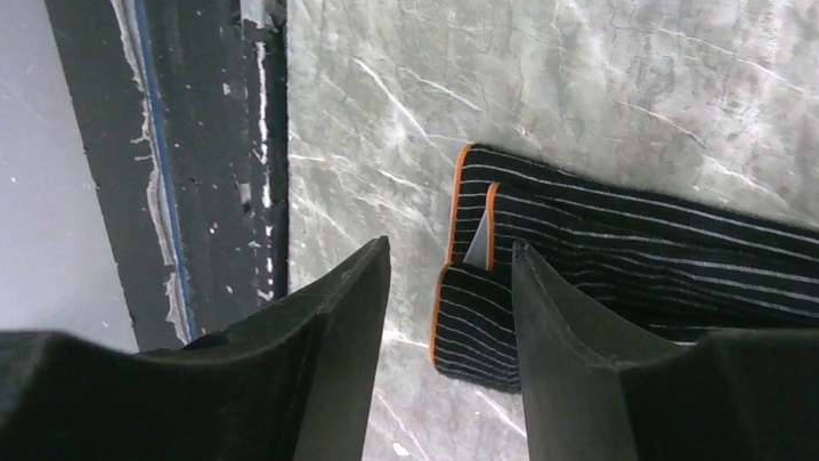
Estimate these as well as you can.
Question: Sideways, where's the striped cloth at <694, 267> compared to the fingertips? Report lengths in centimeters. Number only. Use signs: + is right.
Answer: +7

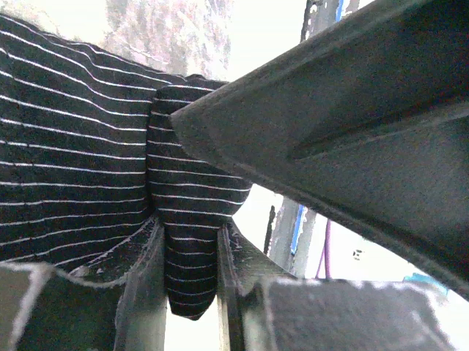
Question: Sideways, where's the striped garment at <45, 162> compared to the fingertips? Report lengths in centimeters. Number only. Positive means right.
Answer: -4

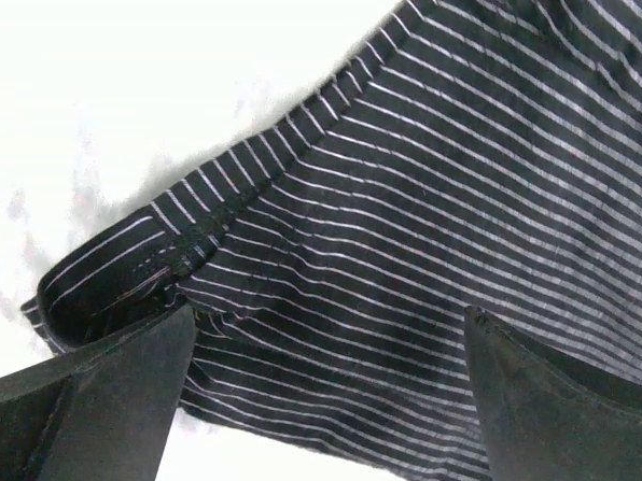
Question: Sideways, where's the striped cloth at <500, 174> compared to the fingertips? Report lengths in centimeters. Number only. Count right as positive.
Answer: +6

